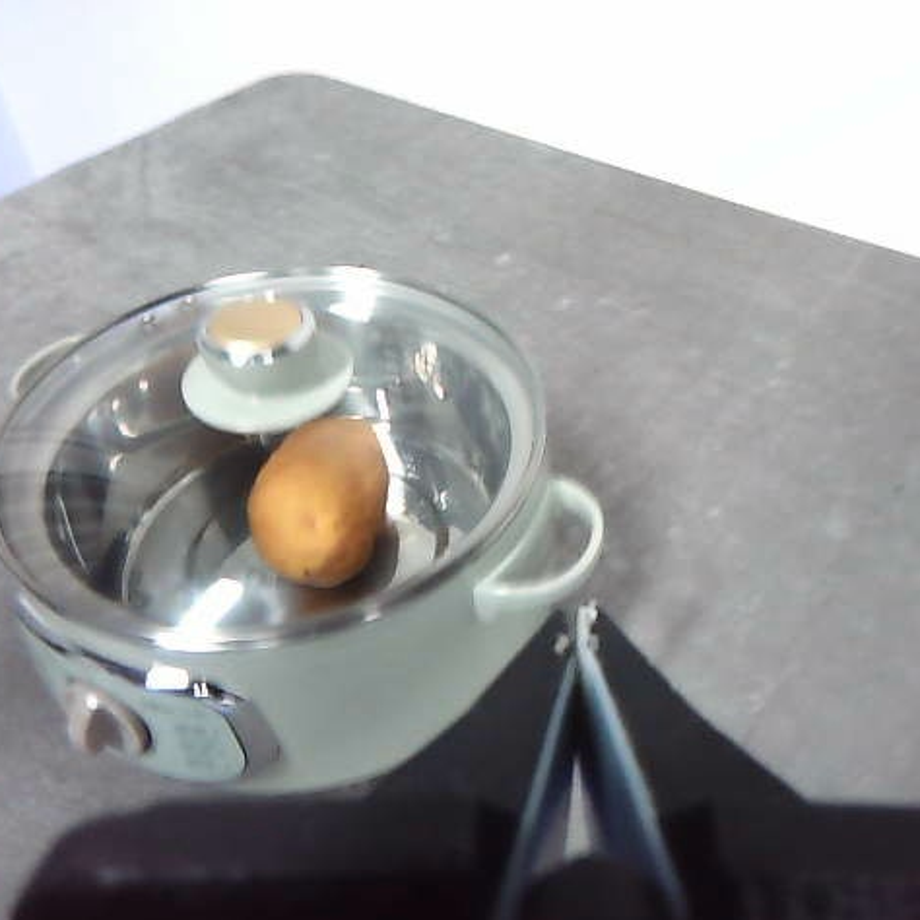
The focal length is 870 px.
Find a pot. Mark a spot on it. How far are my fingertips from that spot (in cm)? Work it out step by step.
Where the fingertips would meet: pixel (577, 632), depth ≈ 13.4 cm
Pot: pixel (195, 664), depth ≈ 32.0 cm
Ahead = object depth − fingertip depth = 32.0 − 13.4 = 18.6 cm
Right of the fingertips ≈ -13.9 cm
Down from the fingertips ≈ 4.7 cm
Total distance = √(ahead² + right² + down²) = √(18.6² + (-13.9)² + 4.7²) = 23.7 cm
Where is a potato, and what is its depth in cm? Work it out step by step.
Location: (319, 490)
Edges: (294, 578), (347, 420)
Apparent span = √((347 − 294)² + (578 − 420)²) = 167 px
Real span ≈ 8.6 cm
Distance = focal length × real span / apparent span = 870 × 8.6 / 167 = 44.8 cm
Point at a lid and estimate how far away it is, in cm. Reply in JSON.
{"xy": [125, 460], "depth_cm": 44.2}
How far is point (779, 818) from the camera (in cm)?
5.7
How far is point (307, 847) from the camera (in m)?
0.054
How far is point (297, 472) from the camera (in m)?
0.419
